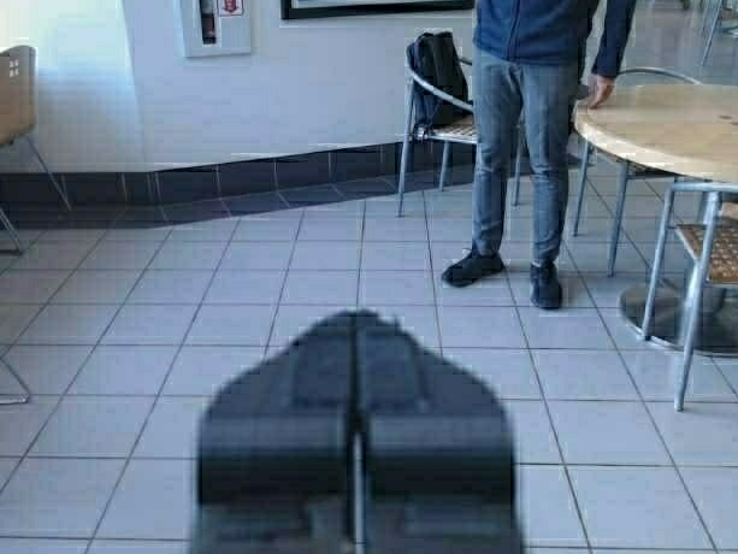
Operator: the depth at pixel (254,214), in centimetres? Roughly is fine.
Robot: 331 centimetres
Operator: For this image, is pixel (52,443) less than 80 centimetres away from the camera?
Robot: nope
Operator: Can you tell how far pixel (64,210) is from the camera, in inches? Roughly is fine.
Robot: 132 inches
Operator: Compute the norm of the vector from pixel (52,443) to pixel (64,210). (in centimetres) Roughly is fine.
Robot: 159 centimetres
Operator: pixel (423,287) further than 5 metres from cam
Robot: nope
